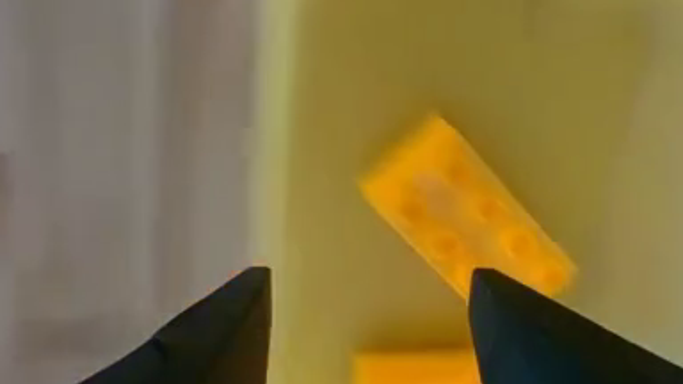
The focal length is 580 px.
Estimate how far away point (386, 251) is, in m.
0.199
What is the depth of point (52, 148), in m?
0.175
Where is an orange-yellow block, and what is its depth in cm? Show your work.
Position in the image: (436, 192)
Edge pixels: (431, 265), (506, 190)
Apparent span = √((506 - 431)² + (265 - 190)²) = 106 px
True span ≈ 3.4 cm
Distance from the camera = focal length × true span / apparent span = 580 × 3.4 / 106 = 18.6 cm
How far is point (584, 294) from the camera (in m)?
0.211
